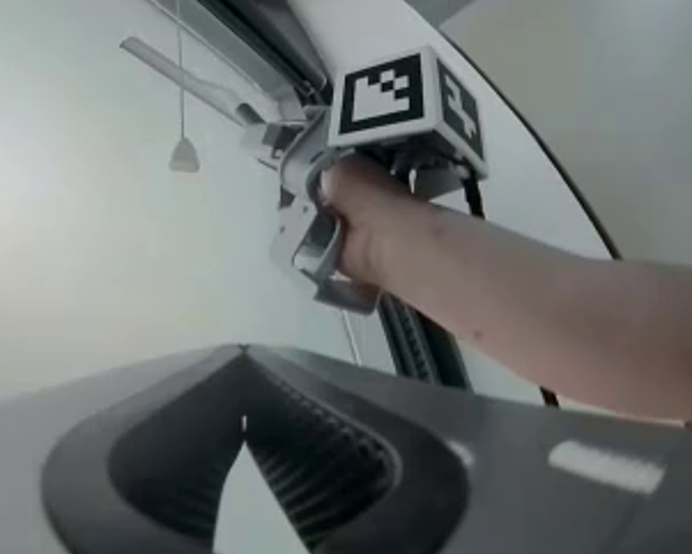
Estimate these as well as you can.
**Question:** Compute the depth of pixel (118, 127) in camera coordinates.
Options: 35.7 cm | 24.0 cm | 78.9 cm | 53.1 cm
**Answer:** 24.0 cm

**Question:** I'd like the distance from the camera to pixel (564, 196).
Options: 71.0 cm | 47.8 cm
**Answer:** 47.8 cm

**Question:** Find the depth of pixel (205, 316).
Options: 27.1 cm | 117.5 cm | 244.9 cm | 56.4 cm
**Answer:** 27.1 cm

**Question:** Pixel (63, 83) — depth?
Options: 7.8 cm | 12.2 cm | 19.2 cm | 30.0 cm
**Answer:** 19.2 cm

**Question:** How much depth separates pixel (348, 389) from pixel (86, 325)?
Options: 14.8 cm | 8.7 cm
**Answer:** 8.7 cm

